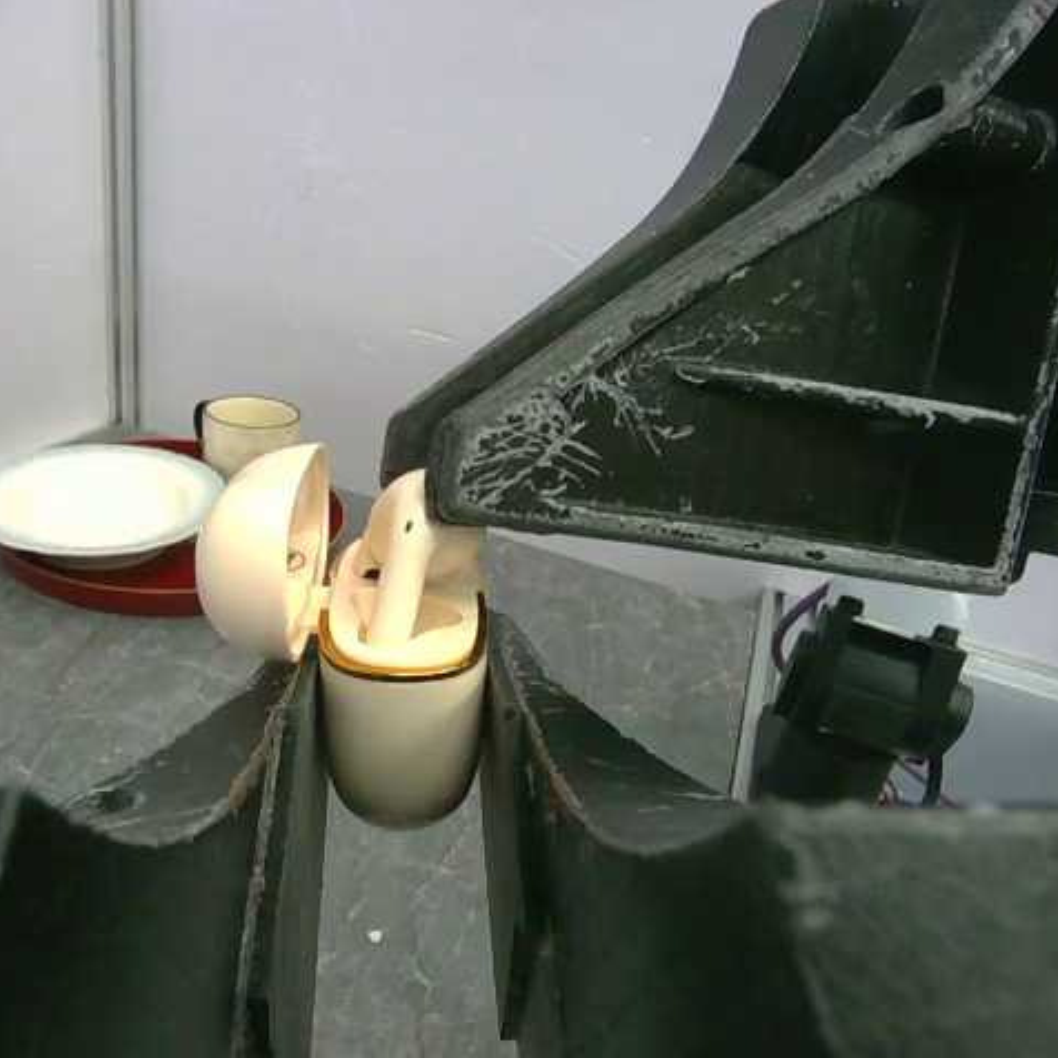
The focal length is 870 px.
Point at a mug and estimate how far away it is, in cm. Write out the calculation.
Position in the image: (245, 425)
Edge pixels: (198, 441), (299, 430)
Size in the image = √((299 − 198)² + (441 − 430)²) = 102 px
Real size ≈ 9.4 cm
Depth = focal length × real size ÷ size in the image = 870 × 9.4 ÷ 102 = 80.2 cm
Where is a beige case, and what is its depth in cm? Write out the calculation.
Position in the image: (403, 701)
Edge pixels: (249, 464), (474, 770)
Size in the image = √((474 − 249)² + (770 − 464)²) = 380 px
Real size ≈ 5.1 cm
Depth = focal length × real size ÷ size in the image = 870 × 5.1 ÷ 380 = 11.7 cm
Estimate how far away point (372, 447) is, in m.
0.912
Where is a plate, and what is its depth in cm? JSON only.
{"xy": [92, 503], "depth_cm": 74.9}
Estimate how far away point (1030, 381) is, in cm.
11.7
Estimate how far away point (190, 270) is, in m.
0.930
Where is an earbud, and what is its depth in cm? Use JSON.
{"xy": [410, 547], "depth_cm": 11.4}
